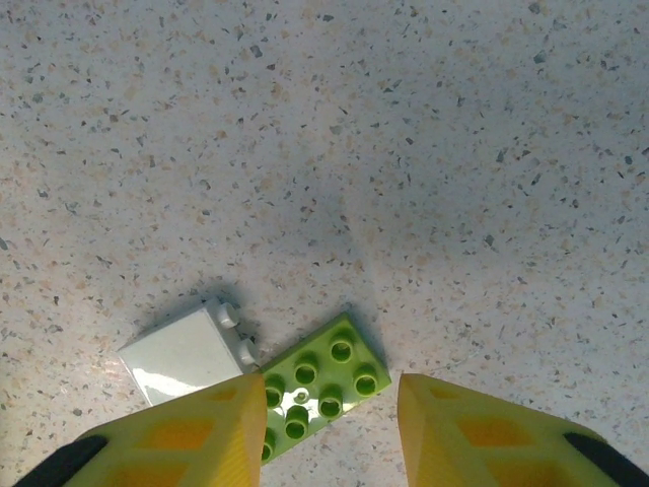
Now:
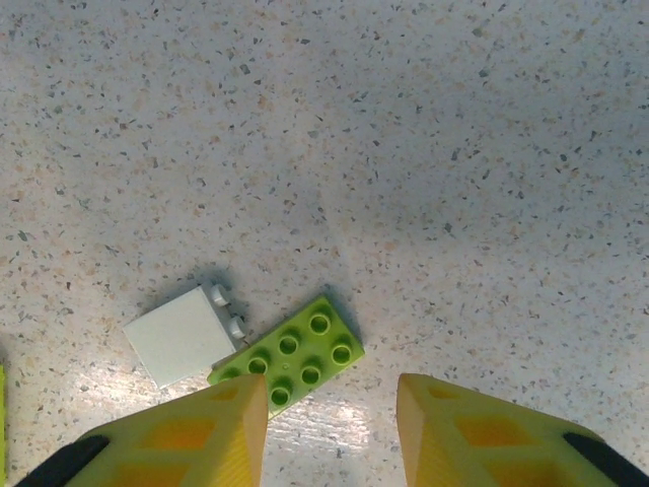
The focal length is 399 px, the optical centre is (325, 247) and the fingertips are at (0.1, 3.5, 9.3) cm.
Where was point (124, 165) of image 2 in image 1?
[116, 164]
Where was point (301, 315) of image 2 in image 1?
[320, 339]
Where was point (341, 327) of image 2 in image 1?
[365, 352]
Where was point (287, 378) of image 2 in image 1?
[303, 409]
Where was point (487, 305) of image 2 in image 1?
[530, 328]
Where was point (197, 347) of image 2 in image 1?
[202, 373]
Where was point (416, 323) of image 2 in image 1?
[448, 346]
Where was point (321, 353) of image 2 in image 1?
[343, 382]
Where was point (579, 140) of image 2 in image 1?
[647, 140]
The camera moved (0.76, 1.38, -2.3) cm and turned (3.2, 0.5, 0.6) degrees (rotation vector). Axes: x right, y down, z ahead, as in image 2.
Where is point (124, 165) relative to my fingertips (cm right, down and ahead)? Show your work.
Match in image 1: (116, 164)
Lens distortion: small
Corrected for the turn = (116, 164) rotated by (-3.2, -0.5, -0.6) degrees = (113, 189)
Disparity in y = 189 − 165 = 24 px
Pixels from centre = 189 − 247 = -58 px
Depth = (focal length × move down − pixels from centre × move ahead) ÷ disparity = (399 × 1.38 − (-58) × (-2.3)) ÷ 24 = (550.62 − 133.4) ÷ 24 = 417.22 ÷ 24 = 17.4 cm
Right of the camera = (x − centre x) × depth ÷ focal length = (124 − 325) × 17.4 ÷ 399 = -8.8 cm
Down from the camera = (y − centre y) × depth ÷ focal length = (165 − 247) × 17.4 ÷ 399 = -3.6 cm
Offset = (right, down, depth) − fingertips = (-8.8, -3.6, 17.4) − (0.1, 3.5, 9.3) = (-8.9, -7.1, 8.1) cm
Would closing now pinch that exact spot? no
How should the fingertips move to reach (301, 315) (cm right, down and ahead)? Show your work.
Match in image 1: (320, 339)
Lens distortion: small
Corrected for the turn = (320, 339) rotated by (-3.2, -0.5, -0.6) degrees = (318, 363)
Disparity in y = 363 − 315 = 48 px
Pixels from centre = 363 − 247 = 116 px
Depth = (focal length × move down − pixels from centre × move ahead) ÷ disparity = (399 × 1.38 − 116 × (-2.3)) ÷ 48 = (550.62 − (-266.8)) ÷ 48 = 817.42 ÷ 48 = 17.0 cm
Right of the camera = (x − centre x) × depth ÷ focal length = (301 − 325) × 17.0 ÷ 399 = -1.0 cm
Down from the camera = (y − centre y) × depth ÷ focal length = (315 − 247) × 17.0 ÷ 399 = 2.9 cm
Offset = (right, down, depth) − fingertips = (-1.0, 2.9, 17.0) − (0.1, 3.5, 9.3) = (-1.1, -0.6, 7.7) cm
Would closing now pinch that exact spot? no
